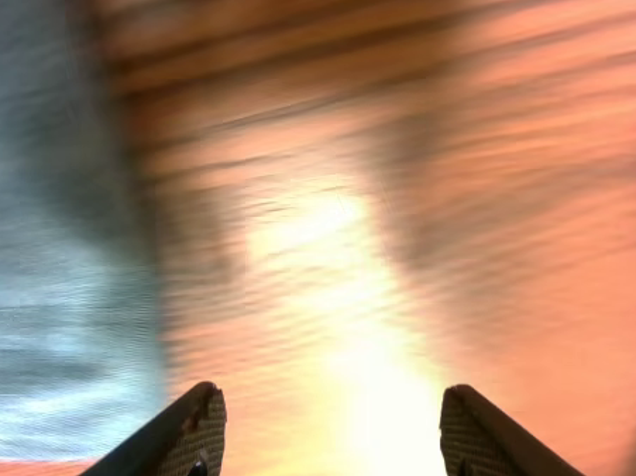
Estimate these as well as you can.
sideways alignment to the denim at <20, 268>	Left 7 cm
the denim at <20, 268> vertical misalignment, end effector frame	Up 2 cm
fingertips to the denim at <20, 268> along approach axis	2 cm
